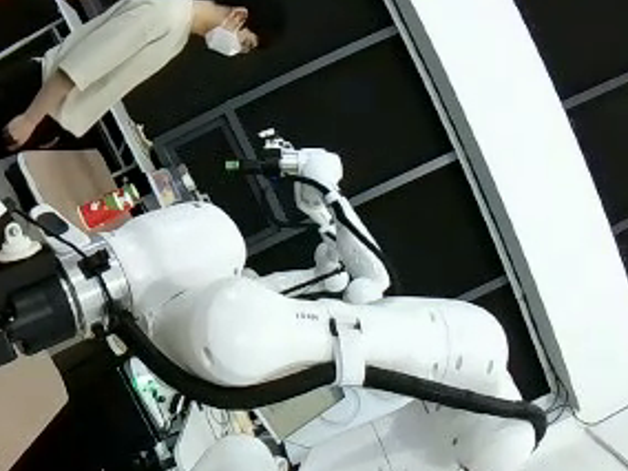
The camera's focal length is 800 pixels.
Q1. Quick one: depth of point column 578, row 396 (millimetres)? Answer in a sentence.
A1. In this image, the depth of point column 578, row 396 is roughly 4239 millimetres.

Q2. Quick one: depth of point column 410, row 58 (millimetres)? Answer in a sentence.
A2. In this image, the depth of point column 410, row 58 is roughly 4341 millimetres.

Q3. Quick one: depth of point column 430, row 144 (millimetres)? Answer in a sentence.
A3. In this image, the depth of point column 430, row 144 is roughly 4391 millimetres.

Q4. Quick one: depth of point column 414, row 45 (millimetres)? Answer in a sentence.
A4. In this image, the depth of point column 414, row 45 is roughly 4283 millimetres.

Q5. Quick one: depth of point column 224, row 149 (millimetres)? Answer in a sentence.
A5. In this image, the depth of point column 224, row 149 is roughly 4387 millimetres.

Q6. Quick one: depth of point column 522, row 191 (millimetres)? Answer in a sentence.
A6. In this image, the depth of point column 522, row 191 is roughly 4177 millimetres.

